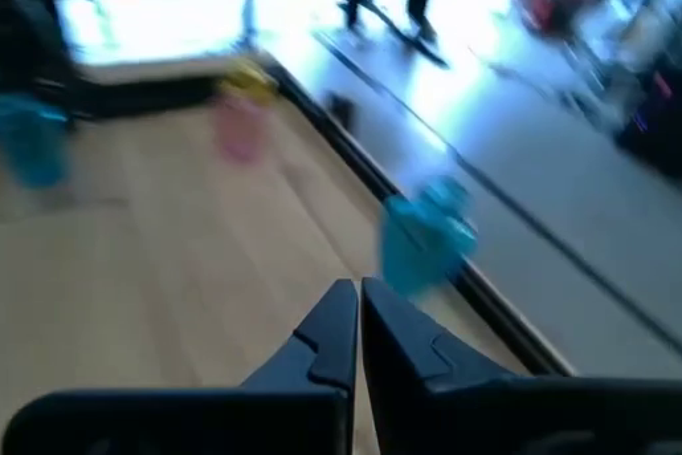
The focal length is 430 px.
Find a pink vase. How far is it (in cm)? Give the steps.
Position in the image: (239, 114)
Edges: (241, 97), (241, 161)
Apparent size = 161 - 97 = 64 px
Actual size ≈ 8.2 cm
Depth = focal length * actual size / apparent size = 430 * 8.2 / 64 = 55.1 cm
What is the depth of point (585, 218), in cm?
200.6
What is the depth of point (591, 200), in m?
2.118
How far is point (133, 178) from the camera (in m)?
0.534
